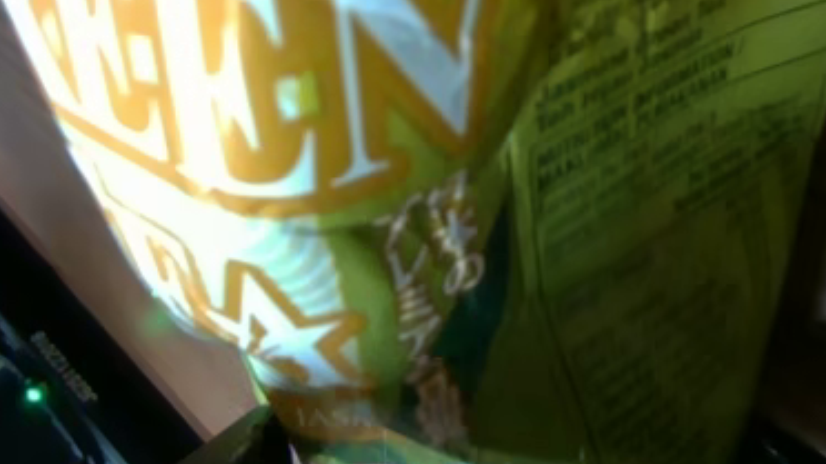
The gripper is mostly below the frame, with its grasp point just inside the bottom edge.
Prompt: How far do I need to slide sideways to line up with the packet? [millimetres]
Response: I'd say 4 mm to the left.

